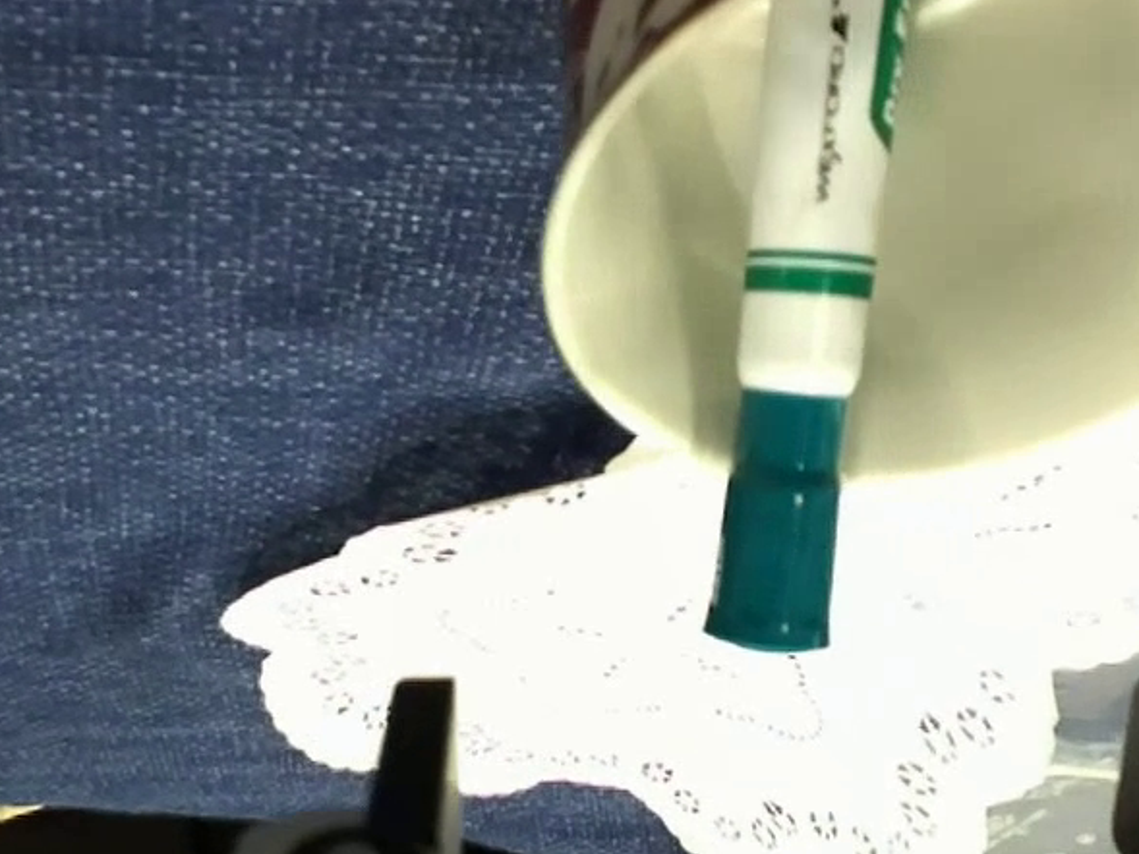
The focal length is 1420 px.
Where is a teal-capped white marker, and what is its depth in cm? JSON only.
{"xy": [834, 51], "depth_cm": 17.1}
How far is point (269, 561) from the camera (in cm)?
39.3
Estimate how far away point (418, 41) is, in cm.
24.7
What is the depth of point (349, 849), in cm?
11.9
